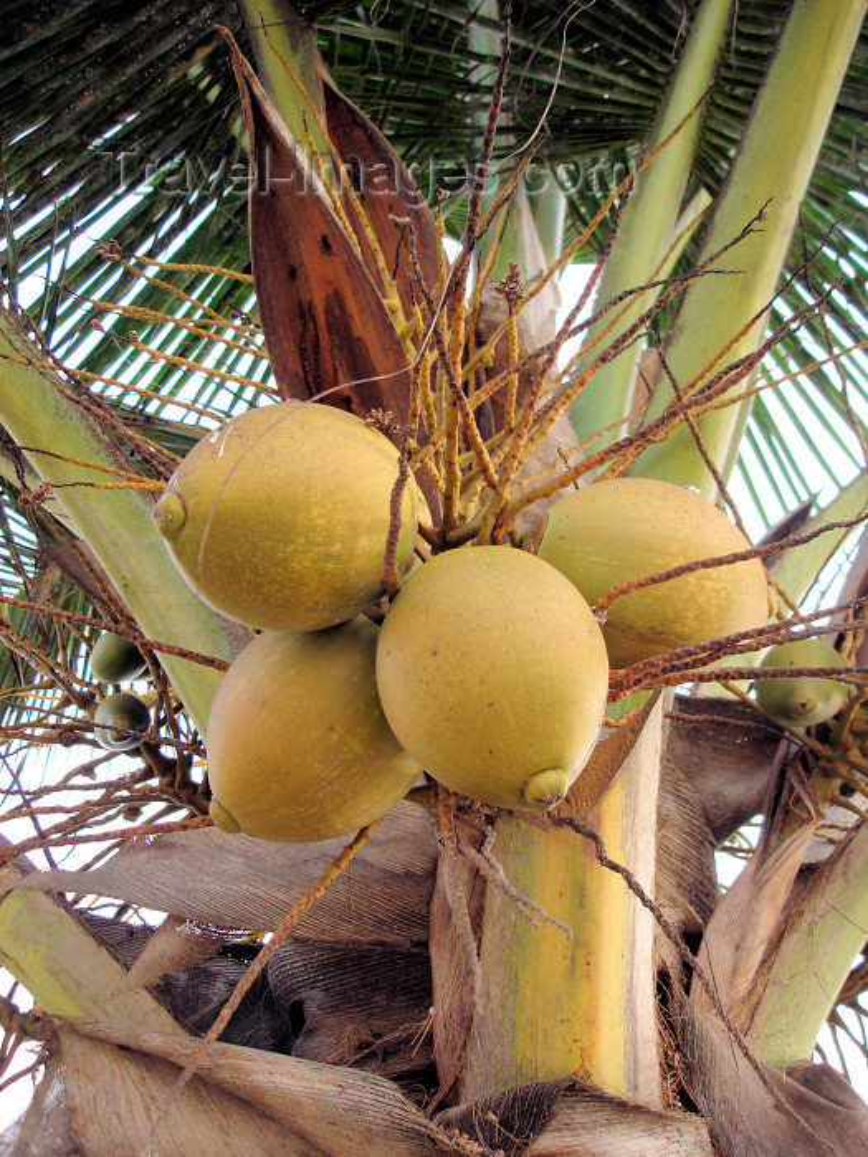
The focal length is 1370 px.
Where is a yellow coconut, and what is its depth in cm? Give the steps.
Pixel: (288, 518)
Edge pixels: (166, 541), (414, 488)
Apparent span = sqrt((414 - 166)^2 + (541 - 488)^2) = 254 px
True span: about 22.0 cm
Depth = focal length * true span / apparent span = 1370 * 22.0 / 254 = 118.7 cm
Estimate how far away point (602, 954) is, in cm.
146.4
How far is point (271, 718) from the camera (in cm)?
122.7
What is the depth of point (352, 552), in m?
1.192
